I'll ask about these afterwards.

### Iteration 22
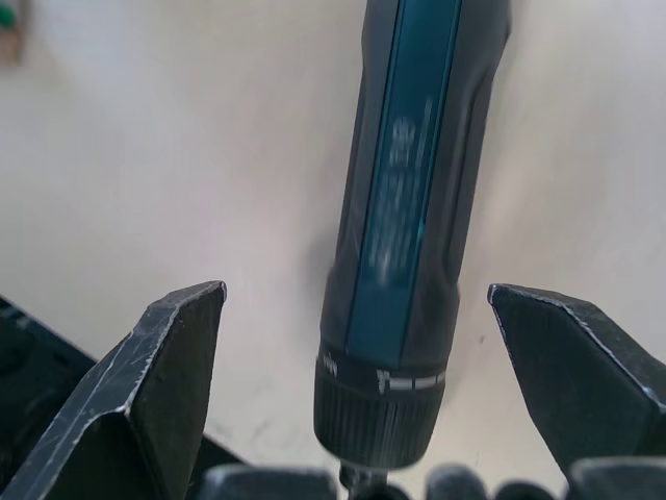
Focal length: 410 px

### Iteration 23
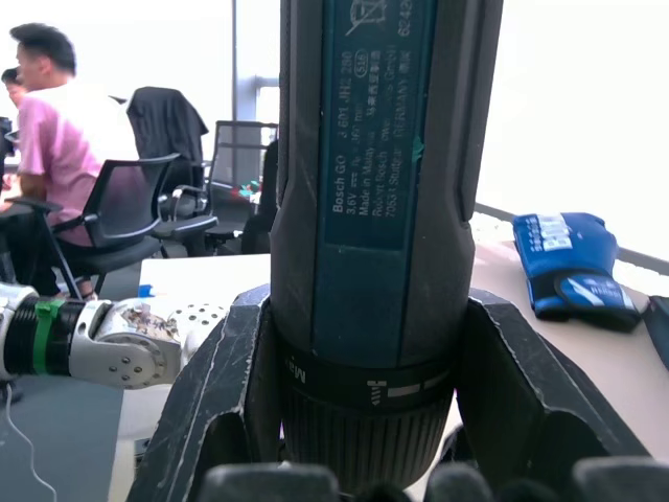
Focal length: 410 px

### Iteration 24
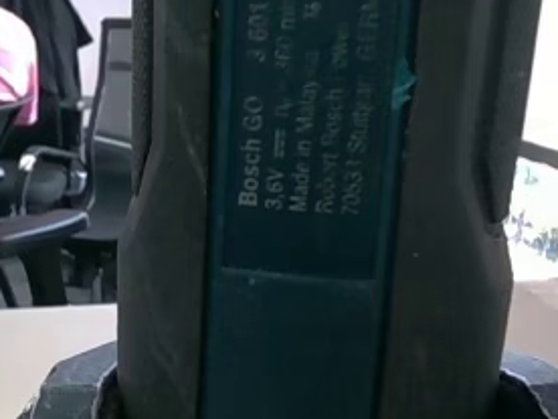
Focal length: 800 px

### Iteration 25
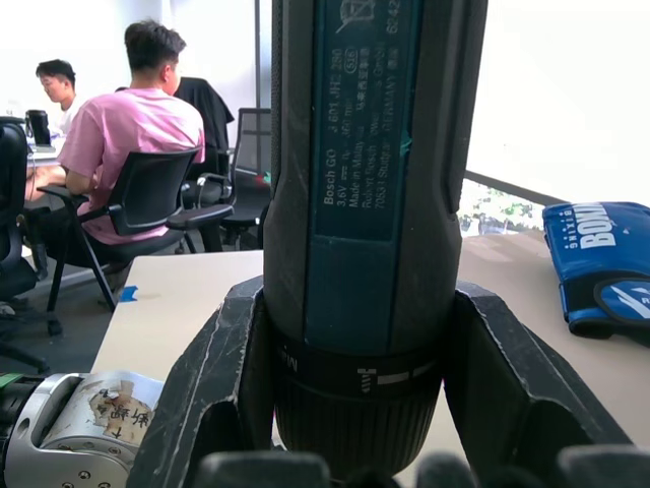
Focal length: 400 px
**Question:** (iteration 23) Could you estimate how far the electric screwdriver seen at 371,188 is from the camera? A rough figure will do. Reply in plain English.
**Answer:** I'd say 6 cm.

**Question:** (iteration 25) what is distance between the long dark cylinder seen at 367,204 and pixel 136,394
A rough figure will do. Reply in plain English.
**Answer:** Estimated: 20 cm.

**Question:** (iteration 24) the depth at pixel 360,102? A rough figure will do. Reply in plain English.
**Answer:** Pixel 360,102 sits about 6 cm away.

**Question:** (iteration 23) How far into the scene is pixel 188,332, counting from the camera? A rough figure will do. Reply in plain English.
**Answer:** 32 cm, roughly.

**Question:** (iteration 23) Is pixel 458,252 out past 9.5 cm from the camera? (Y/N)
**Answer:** N

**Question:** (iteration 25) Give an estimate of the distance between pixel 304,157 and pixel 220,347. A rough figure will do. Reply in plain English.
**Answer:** About 3 cm apart.

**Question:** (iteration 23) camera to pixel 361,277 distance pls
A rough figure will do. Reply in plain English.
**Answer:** Maybe 7 cm.

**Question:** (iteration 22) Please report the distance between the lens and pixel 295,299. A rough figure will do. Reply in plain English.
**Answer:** Roughly 14 cm from the viewpoint.

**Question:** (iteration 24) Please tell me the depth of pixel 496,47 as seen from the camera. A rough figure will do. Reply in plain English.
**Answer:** It's roughly 6 cm from the lens.

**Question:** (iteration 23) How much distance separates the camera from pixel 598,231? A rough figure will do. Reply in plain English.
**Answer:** Close to 66 cm.

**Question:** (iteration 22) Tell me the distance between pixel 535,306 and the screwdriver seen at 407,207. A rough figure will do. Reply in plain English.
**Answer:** 4 cm

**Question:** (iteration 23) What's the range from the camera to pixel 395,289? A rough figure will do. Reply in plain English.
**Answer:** The depth is 7 cm.

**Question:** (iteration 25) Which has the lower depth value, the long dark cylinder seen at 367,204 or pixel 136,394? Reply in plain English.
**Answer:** the long dark cylinder seen at 367,204

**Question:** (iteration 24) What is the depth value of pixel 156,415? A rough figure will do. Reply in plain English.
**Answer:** 7 cm, roughly.

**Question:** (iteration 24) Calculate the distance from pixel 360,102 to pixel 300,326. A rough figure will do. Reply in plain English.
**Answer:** It's about 2 cm.

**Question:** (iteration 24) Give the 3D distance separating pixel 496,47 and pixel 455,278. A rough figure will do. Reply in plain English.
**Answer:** Around 2 cm.

